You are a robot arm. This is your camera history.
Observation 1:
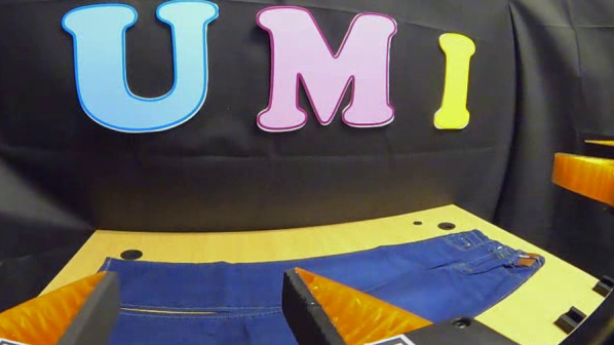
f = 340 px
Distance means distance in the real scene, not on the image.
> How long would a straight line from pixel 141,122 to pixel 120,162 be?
0.128 metres
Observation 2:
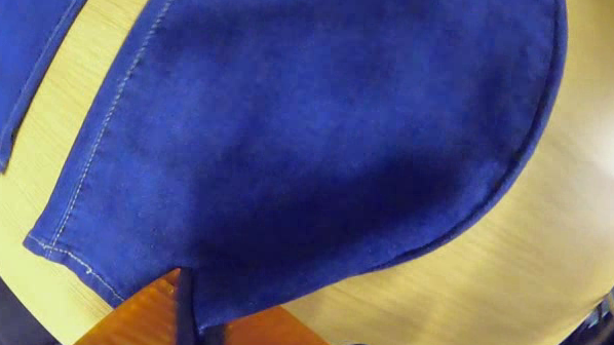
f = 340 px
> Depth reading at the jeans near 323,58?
0.125 metres
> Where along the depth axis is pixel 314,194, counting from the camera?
0.128 metres
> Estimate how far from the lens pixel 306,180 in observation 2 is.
0.129 metres
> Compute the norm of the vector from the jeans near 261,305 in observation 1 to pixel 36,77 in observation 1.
0.714 metres
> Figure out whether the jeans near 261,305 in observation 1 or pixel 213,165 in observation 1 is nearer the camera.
The jeans near 261,305 in observation 1
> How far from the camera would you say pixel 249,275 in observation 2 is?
0.127 metres
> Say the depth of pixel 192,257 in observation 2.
0.137 metres
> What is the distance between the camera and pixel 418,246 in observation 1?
0.836 metres
